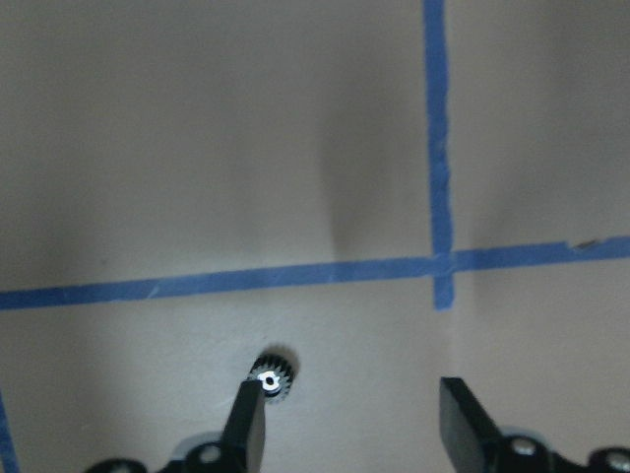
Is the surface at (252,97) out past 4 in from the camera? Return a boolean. True
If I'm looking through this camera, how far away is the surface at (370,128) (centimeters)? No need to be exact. 21 cm
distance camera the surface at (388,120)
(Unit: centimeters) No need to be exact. 21 cm
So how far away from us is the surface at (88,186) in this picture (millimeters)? 225 mm
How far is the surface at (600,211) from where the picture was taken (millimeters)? 206 mm
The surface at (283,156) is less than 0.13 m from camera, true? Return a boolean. False
